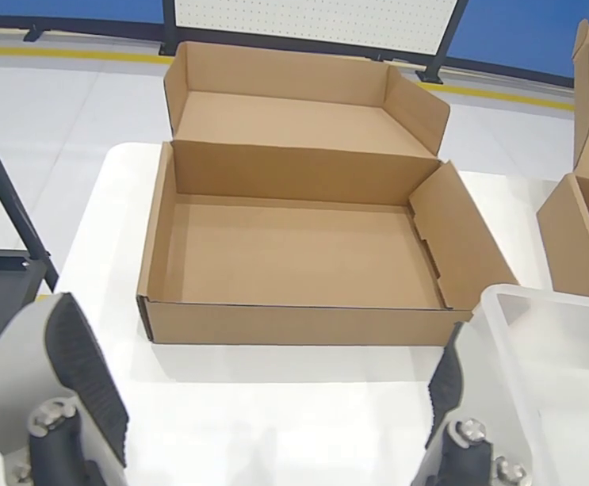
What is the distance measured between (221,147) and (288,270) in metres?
0.149

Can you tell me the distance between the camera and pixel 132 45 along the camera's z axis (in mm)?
1960

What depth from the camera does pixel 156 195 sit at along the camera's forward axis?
35.9 centimetres

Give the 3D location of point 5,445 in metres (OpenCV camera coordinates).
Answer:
(-0.064, 0.044, 0.070)

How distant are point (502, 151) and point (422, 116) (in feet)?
5.137

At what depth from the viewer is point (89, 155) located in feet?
4.446

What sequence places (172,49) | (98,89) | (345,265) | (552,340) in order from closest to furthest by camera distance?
(552,340) < (345,265) < (98,89) < (172,49)

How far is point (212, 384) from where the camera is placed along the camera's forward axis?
11.78 inches

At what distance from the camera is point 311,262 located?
420 mm

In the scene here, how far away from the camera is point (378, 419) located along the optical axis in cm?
30.6

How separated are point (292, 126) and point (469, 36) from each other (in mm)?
2069

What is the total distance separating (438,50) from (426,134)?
194.9cm

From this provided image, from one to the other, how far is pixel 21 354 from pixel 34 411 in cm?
1.3

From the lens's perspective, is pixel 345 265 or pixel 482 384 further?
pixel 345 265

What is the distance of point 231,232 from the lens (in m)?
0.429

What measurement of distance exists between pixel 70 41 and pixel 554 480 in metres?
2.424

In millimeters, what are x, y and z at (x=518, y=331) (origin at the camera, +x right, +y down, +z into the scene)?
(192, 75, 337)

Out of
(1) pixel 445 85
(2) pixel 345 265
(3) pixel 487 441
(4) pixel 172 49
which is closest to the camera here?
(3) pixel 487 441

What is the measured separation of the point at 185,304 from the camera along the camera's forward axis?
0.280 meters

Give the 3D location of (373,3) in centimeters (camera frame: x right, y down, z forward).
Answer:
(36.6, -112.2, 200.3)

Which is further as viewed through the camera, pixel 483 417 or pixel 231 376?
pixel 231 376

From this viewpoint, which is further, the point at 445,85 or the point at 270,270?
the point at 445,85

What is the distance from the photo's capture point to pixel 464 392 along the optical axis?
0.090 meters
